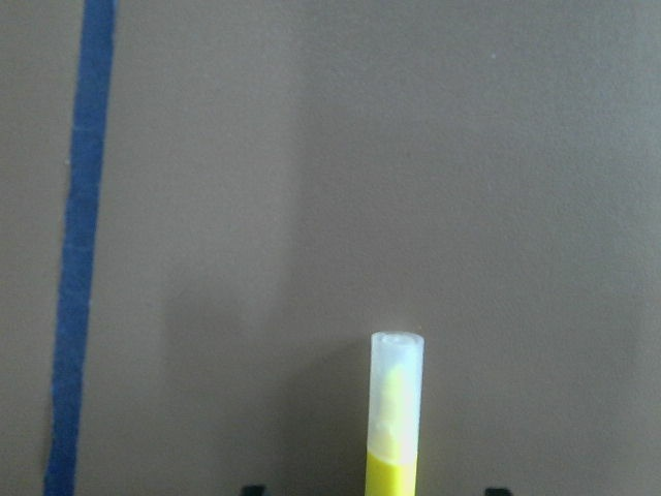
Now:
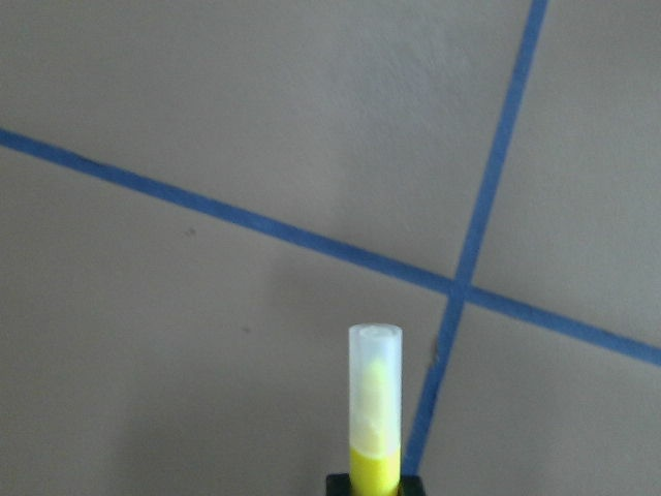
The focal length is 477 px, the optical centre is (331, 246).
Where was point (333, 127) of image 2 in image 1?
out of view
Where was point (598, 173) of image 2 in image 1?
out of view
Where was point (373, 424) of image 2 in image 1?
moved
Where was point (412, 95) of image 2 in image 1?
out of view
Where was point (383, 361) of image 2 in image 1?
moved
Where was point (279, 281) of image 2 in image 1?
out of view
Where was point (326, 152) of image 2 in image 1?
out of view
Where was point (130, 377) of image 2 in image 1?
out of view
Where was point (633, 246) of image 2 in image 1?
out of view
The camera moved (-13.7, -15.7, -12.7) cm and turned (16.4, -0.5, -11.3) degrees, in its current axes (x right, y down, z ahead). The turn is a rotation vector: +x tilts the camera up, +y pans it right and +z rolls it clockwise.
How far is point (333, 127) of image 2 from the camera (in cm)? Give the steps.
In image 1: out of view, so can't triangulate
Estimated depth ≈ 31.7 cm
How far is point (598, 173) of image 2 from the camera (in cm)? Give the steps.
In image 1: out of view, so can't triangulate
Estimated depth ≈ 31.3 cm
